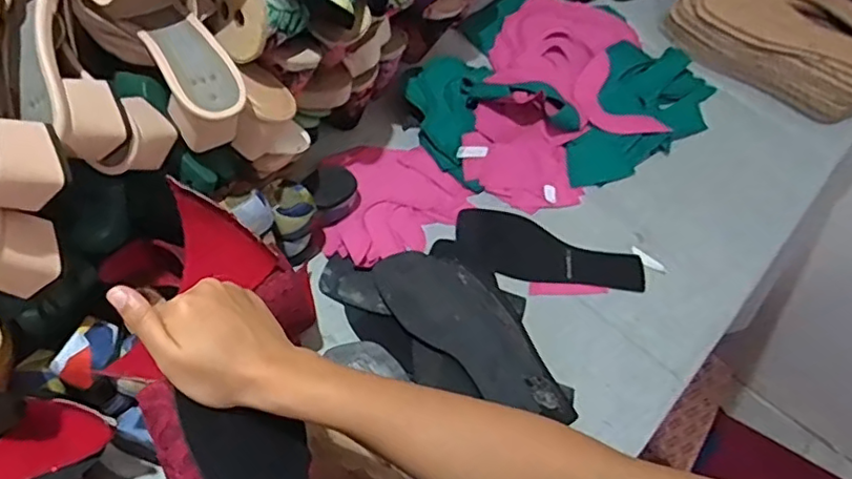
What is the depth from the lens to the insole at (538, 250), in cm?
68.0
